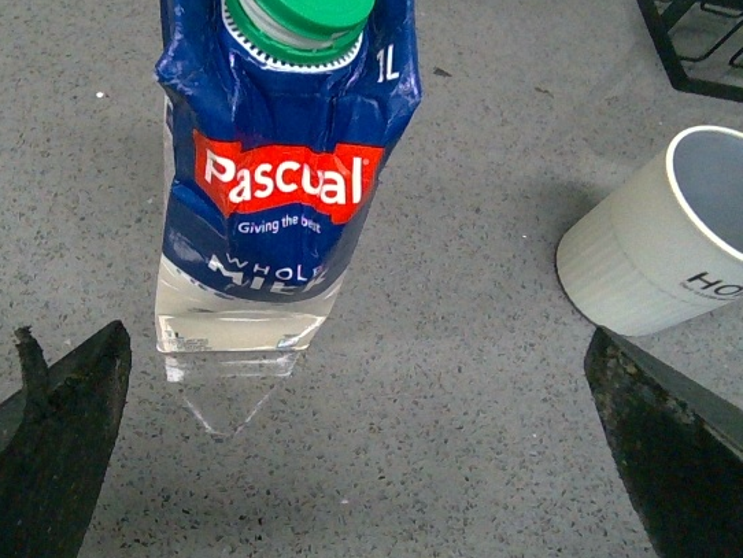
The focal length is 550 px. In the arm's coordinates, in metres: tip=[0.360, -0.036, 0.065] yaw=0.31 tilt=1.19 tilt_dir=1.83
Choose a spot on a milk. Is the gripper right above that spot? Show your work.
Milk: pixel (284, 140)
Where the gripper would land: (267, 527)
Error right in the image ≈ -0.017 m (measured in the arm's xy plane; from this camera angle, the point appears right of the landing spot)
Error up in the image ≈ 0.045 m
Image right, in the arm's axes = (cos(yaw), sin(yaw)) = (cos(0.31), sin(0.31)) = (0.952, 0.305)
Image up, in the arm's axes = (-sin(yaw), cos(yaw)) = (-0.305, 0.952)
Move = error right × image right + error up × image up = -0.017 × (0.952, 0.305) + 0.045 × (-0.305, 0.952) = (-0.030, 0.038) m
Goal = tip + move = (0.360, -0.036) + (-0.030, 0.038) = (0.330, 0.002) m
Length of the move = √((-0.030)² + 0.038²) = 0.048 m
Lined up (within 0.02 m)? 0.048 ≥ 0.02, so no
